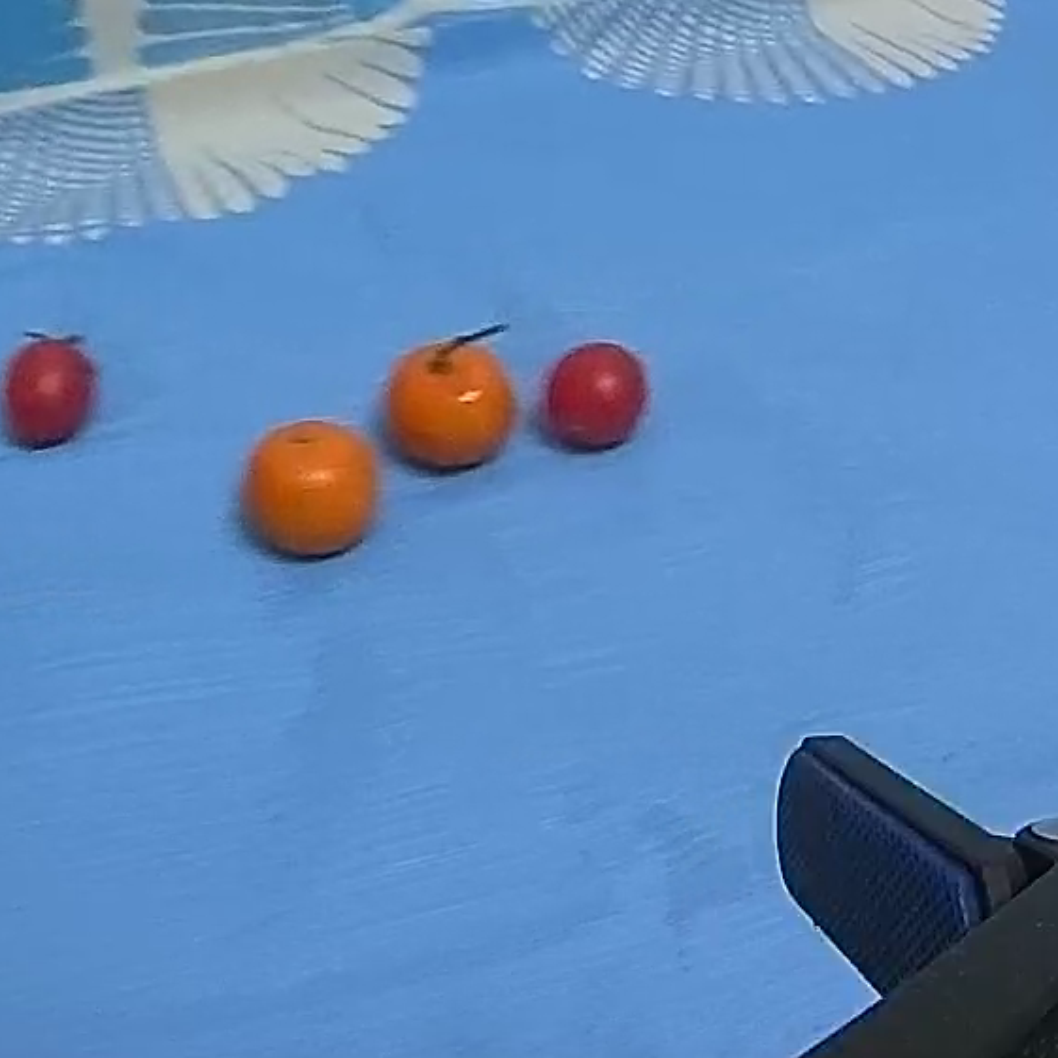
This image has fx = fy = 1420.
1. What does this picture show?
Two small orange fruits and two small red round items sit on a blue surface, with part of a dark gripper at the lower right.
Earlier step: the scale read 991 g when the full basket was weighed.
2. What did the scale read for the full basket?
The scale read 991 g.
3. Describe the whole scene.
A blue surface with pale, feathered wing designs along the top fills the view. Two orange fruits, one with a dark stem, rest near the middle, with a red round item on either side of them. A dark gripper finger with a textured pad reaches in from the lower right corner.
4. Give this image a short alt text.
Small orange and red fruit-like items on blue
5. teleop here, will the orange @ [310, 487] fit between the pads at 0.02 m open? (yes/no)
No
